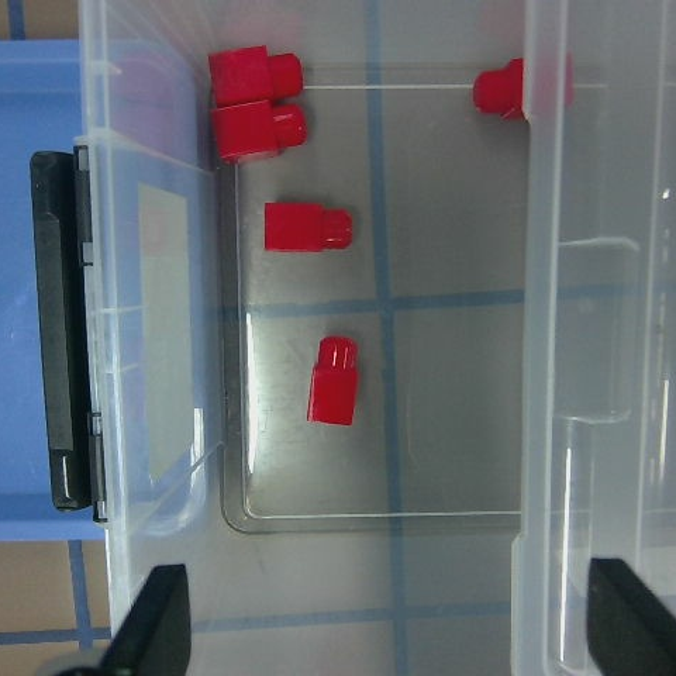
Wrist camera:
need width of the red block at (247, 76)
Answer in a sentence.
The breadth of the red block at (247, 76) is about 3.3 cm.
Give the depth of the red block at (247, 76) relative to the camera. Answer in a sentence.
Seen from the camera, the red block at (247, 76) lies at a depth of 41.2 cm.
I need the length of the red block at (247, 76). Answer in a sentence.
Judging from the image, the red block at (247, 76) is about 5.7 cm long.
